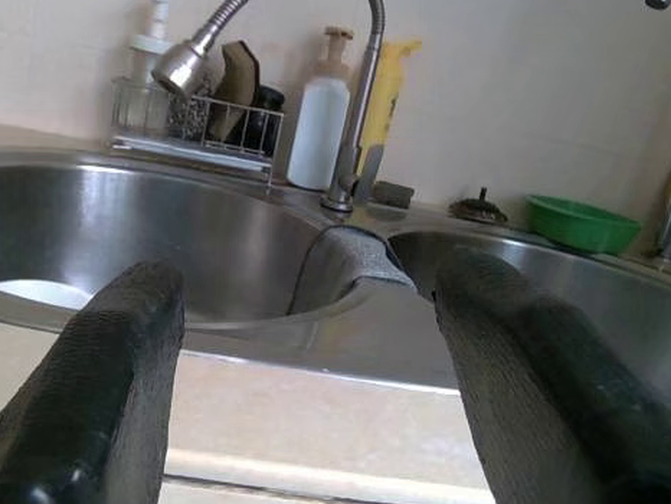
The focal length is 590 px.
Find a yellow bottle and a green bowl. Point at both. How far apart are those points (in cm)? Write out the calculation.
Yellow bottle: pixel (390, 72), depth ≈ 70.1 cm
Green bowl: pixel (582, 223), depth ≈ 70.1 cm
Gap in the image plane ≈ 29.4 cm
Depth gap = 70.1 − 70.1 = 0.0 cm
Total distance = √(gap in the image plane² + depth gap²) = √(29.4² + 0.0²) = 29.4 cm
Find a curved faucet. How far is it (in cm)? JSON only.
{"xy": [179, 65], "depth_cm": 48.2}
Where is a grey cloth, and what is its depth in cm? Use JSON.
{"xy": [344, 255], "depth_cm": 52.1}
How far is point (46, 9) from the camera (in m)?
0.70
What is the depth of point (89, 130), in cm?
74.7
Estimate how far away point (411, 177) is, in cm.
78.1
